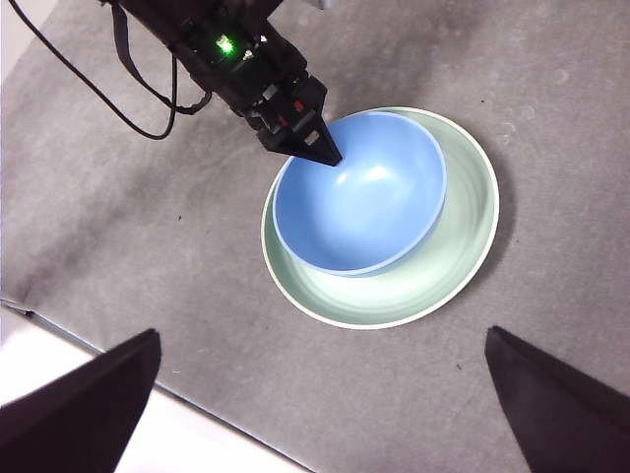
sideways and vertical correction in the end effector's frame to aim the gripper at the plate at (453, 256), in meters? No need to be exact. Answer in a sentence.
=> The in-plane displacement from the gripper axis to the plate at (453, 256) amounts to 0.10 meters to the right and 0.07 meters down.
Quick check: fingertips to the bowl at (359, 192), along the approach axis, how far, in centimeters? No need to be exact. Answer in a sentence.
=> The along-axis distance from the fingertips to the bowl at (359, 192) works out to 28 centimeters.
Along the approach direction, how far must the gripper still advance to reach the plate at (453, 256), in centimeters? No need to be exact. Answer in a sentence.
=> Ignoring sideways offset, the plate at (453, 256) is ahead of the fingertips along the approach axis by 21 centimeters.
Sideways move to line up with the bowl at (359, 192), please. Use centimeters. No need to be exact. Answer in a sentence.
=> To line the gripper up with the bowl at (359, 192), it needs to move 3 centimeters to the right.
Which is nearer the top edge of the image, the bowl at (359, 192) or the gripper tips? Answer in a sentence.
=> The bowl at (359, 192) is nearer the top of the image than the gripper tips.
